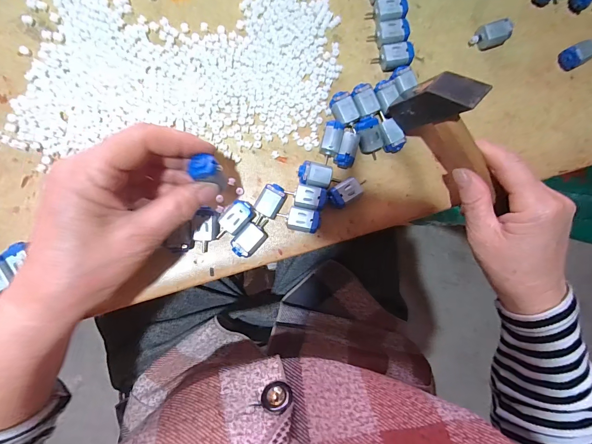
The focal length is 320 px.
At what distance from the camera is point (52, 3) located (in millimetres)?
250

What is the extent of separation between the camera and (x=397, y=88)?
0.903 feet

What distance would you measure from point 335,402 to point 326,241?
0.127 meters

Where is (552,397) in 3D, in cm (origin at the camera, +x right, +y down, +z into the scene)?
(21.3, 14.6, 26.7)

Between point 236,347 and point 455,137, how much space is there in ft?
0.963

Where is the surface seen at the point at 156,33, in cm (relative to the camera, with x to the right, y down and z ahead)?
(-11.4, -15.4, 26.1)

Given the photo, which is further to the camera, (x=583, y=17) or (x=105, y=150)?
(x=583, y=17)

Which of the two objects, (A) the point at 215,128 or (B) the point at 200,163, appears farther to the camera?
(A) the point at 215,128

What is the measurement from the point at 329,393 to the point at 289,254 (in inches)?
4.53

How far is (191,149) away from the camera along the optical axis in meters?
0.208

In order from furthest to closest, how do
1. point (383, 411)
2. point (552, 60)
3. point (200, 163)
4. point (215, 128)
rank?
1. point (552, 60)
2. point (215, 128)
3. point (383, 411)
4. point (200, 163)

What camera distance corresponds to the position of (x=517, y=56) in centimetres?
30.6

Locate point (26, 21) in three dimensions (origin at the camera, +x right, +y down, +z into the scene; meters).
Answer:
(-0.208, -0.155, 0.247)

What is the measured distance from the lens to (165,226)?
198mm

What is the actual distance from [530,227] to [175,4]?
327 mm

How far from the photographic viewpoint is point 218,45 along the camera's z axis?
10.50 inches

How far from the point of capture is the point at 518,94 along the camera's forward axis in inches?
12.09

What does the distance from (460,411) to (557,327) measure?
0.098 meters

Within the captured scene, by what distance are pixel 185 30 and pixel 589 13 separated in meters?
0.389

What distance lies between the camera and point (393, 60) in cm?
27.4

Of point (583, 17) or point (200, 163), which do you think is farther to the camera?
point (583, 17)

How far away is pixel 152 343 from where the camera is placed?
0.355 metres

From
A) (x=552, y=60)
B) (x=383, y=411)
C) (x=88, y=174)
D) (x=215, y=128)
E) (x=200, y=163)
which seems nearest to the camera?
(x=88, y=174)
